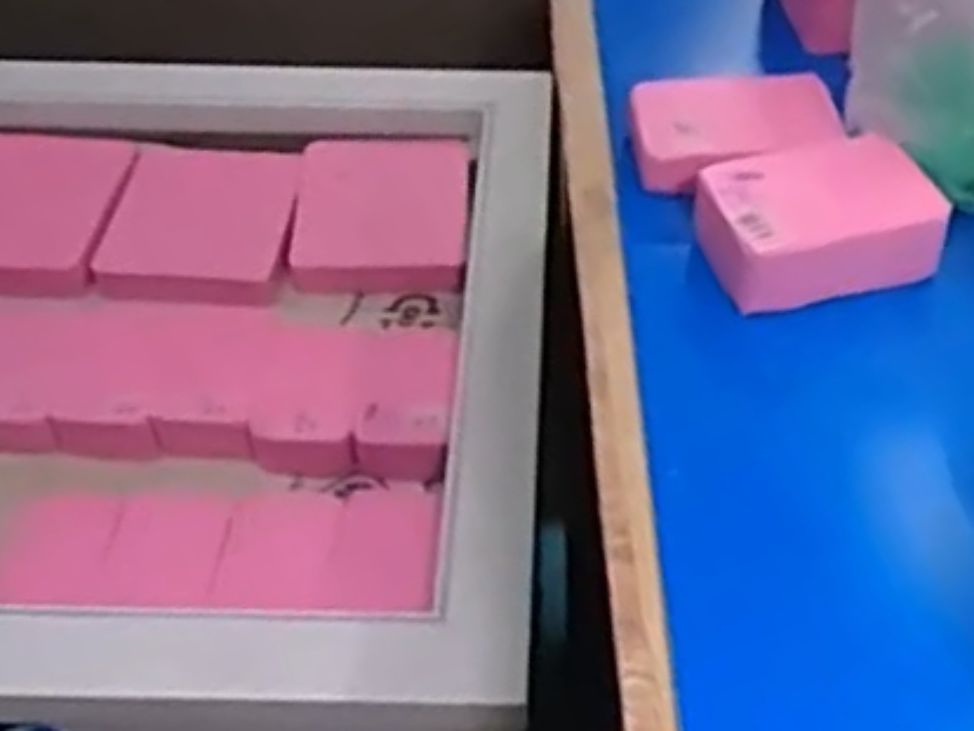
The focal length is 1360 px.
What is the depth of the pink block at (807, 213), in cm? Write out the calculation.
Endpoints: (701, 252), (948, 200)
Actual size ≈ 8.3 cm
Size in the image = √((948 - 701)² + (252 - 200)²) = 252 px
Distance = focal length · actual size / size in the image = 1360 · 8.3 / 252 = 44.8 cm
